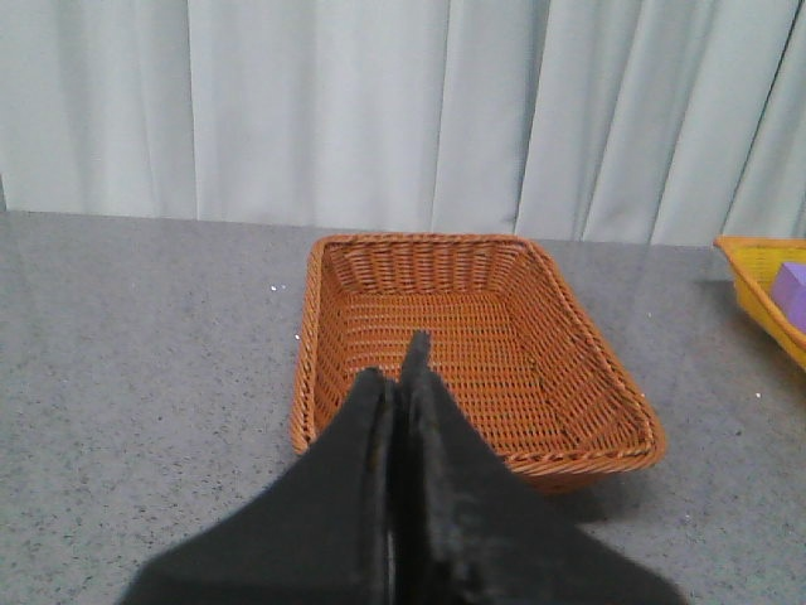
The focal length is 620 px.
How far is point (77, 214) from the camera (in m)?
0.83
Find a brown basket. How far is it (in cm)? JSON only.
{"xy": [527, 366], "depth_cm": 55.6}
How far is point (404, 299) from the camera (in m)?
0.65
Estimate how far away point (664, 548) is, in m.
0.41
